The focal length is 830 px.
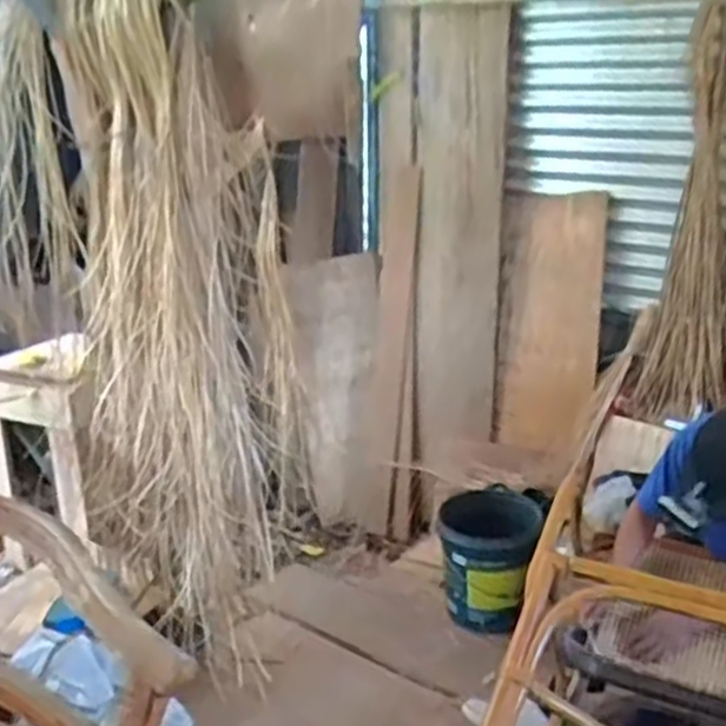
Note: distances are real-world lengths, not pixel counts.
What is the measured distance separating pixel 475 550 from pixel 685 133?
4.159 feet

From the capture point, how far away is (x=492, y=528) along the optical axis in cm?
210.3

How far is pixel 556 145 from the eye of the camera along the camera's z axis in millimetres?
2491

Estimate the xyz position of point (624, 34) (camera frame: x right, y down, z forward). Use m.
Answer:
(0.725, -0.909, 2.311)

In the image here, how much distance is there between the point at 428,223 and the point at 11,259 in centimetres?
142.0

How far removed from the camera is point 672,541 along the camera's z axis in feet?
5.887

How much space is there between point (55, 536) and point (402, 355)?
168.9 centimetres

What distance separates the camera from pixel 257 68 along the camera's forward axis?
2.778 meters

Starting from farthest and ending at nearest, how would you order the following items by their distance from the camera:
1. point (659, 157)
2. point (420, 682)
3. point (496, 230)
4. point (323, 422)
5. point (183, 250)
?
point (323, 422), point (496, 230), point (659, 157), point (420, 682), point (183, 250)

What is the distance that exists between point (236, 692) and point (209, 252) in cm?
100.3

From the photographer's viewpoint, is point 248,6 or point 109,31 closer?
point 109,31

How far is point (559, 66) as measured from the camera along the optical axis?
7.972ft

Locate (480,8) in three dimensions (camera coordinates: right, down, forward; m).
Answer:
(0.354, -1.063, 2.528)

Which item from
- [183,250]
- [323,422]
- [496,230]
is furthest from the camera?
[323,422]

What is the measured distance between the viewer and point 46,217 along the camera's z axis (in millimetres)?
1790

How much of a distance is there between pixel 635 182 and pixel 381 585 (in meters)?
1.372

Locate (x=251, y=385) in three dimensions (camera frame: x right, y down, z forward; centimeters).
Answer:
(-23.8, 5.0, 178.7)

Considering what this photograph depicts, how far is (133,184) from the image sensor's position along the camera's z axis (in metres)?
1.624

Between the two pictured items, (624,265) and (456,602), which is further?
(624,265)

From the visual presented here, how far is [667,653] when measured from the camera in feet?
5.319

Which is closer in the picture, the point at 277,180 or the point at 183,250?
the point at 183,250

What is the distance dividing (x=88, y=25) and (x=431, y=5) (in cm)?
142.5

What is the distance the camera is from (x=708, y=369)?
2.261 metres
